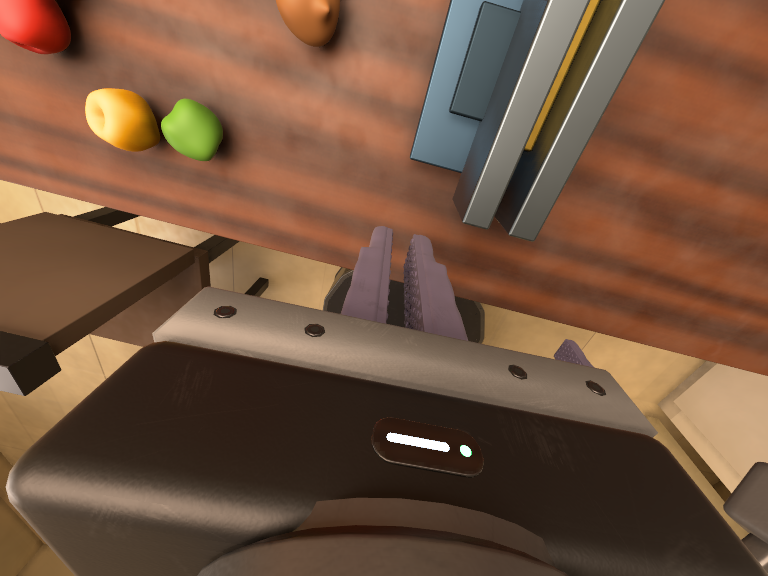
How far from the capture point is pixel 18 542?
2.81 meters

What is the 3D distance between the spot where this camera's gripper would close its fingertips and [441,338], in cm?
11.3

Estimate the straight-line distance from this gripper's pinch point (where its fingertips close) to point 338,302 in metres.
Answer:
0.86

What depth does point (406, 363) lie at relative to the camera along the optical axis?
6.7 cm

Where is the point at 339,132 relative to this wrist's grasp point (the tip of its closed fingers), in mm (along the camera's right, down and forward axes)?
(-48, -113, 77)

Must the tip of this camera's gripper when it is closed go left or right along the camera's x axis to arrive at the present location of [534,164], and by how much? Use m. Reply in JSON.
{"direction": "right", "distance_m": 0.090}

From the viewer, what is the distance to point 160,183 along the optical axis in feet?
0.98

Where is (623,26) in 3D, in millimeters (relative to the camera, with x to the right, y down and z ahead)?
(120, -131, 148)

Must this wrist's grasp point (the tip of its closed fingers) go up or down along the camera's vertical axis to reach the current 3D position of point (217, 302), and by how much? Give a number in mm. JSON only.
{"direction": "down", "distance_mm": 28}

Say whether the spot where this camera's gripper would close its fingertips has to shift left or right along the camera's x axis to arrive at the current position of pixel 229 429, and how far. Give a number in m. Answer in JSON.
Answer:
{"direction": "left", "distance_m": 0.033}

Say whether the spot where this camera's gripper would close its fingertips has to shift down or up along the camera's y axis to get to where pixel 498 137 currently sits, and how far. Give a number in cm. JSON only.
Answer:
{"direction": "up", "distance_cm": 6.6}

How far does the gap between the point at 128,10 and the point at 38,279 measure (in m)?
0.55

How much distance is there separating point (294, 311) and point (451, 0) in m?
0.24

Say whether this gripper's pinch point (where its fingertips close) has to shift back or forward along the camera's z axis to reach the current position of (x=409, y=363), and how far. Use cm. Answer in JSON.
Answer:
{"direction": "back", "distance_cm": 11.7}

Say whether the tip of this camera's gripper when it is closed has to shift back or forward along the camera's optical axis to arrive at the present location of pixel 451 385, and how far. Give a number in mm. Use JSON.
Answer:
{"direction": "back", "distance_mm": 120}

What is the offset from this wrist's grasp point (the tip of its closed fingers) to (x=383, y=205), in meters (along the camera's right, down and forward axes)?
(-0.010, -0.057, 0.106)

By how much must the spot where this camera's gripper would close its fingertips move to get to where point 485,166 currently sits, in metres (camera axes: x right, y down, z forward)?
(0.055, -0.052, 0.003)

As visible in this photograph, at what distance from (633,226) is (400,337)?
1.037 ft

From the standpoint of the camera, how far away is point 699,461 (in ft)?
5.41

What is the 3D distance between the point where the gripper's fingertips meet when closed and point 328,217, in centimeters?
14.3
